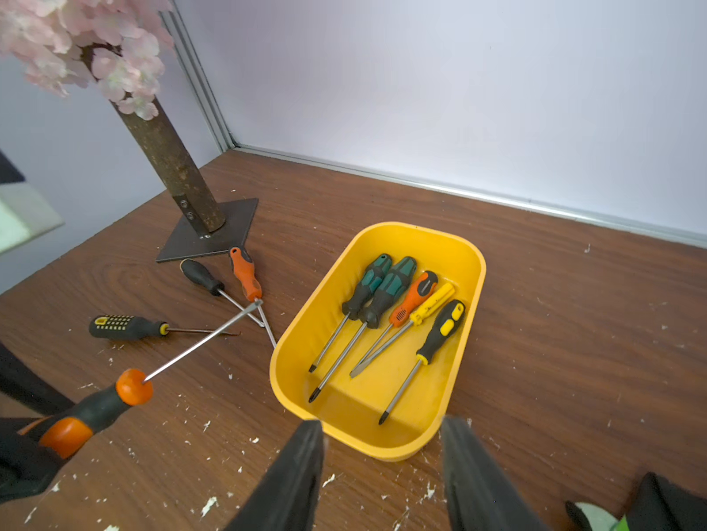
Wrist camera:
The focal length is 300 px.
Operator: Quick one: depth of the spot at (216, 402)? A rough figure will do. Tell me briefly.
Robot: The estimated depth of the spot at (216, 402) from the camera is 0.35 m.
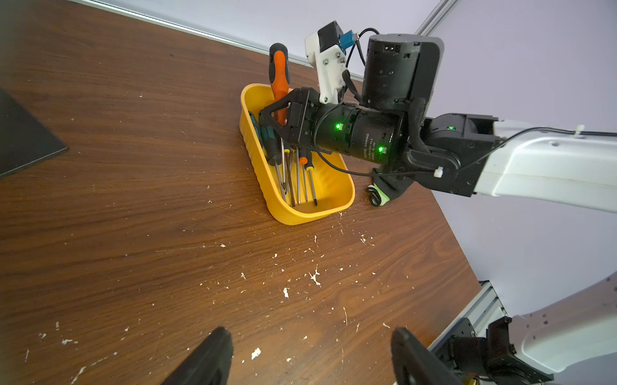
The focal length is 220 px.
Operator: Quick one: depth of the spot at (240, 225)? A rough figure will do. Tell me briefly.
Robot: The estimated depth of the spot at (240, 225) from the camera is 0.33 m.
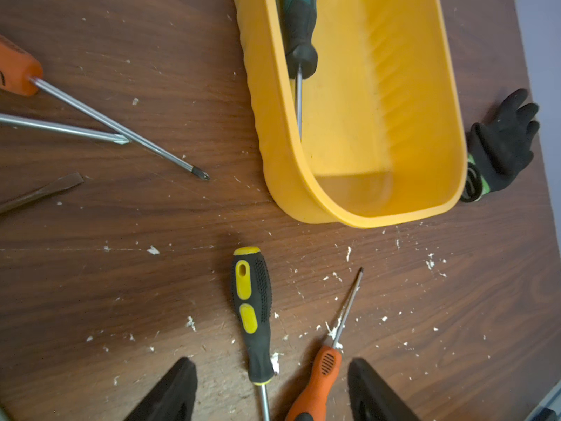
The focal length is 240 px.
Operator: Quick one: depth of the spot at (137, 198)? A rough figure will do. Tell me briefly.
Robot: The estimated depth of the spot at (137, 198) from the camera is 0.14 m.
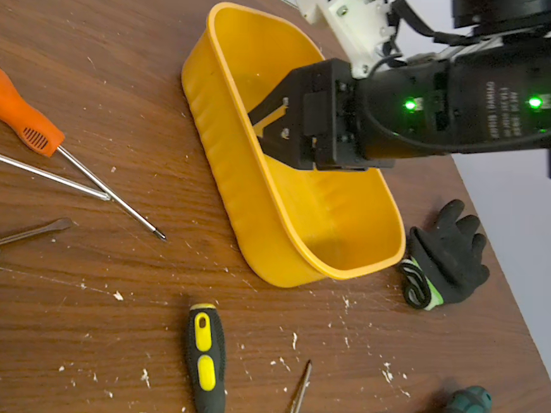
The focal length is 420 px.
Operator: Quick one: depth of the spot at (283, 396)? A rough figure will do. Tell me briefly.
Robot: The estimated depth of the spot at (283, 396) from the camera is 0.34 m.
